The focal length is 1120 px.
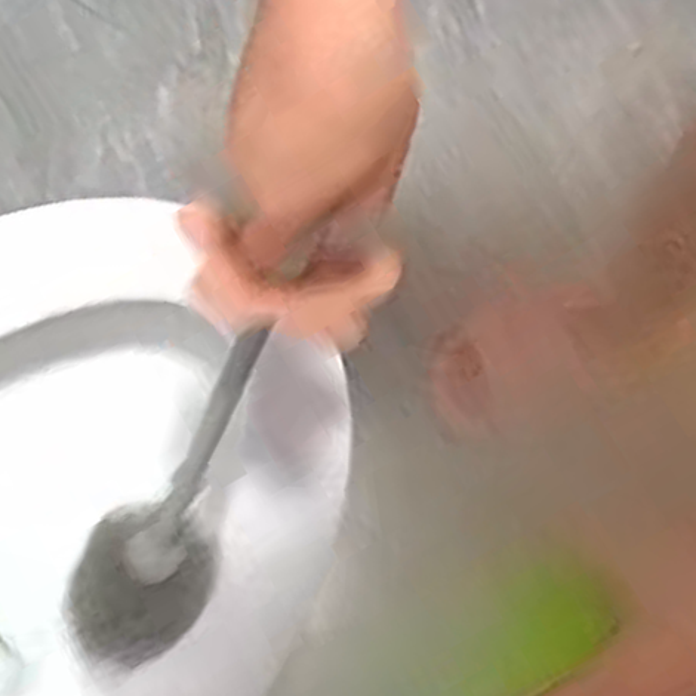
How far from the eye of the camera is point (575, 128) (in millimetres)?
1219

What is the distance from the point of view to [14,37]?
1.261m

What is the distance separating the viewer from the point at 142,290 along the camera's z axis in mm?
737

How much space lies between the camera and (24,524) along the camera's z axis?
0.829 m

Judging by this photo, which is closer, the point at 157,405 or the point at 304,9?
the point at 304,9

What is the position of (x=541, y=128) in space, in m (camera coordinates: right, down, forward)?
(0.207, -0.238, 1.214)

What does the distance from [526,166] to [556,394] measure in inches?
10.17

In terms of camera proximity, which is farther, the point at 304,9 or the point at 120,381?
the point at 120,381

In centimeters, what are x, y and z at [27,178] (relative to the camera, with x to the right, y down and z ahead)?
(-35.4, -18.7, 119.9)

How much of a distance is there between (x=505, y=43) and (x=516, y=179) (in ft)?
0.537

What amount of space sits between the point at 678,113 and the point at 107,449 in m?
0.738

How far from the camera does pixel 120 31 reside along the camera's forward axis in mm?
1273

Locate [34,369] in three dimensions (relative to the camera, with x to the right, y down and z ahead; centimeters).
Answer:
(-22.6, 1.5, 79.5)

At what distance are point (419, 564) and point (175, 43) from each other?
0.643m

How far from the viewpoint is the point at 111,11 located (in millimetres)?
1279

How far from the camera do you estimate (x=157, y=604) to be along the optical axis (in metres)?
0.627

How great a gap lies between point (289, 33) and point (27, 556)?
1.891ft

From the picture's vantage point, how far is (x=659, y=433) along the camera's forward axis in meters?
1.087

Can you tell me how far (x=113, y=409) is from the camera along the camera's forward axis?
32.81 inches

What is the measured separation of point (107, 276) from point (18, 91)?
1.975ft
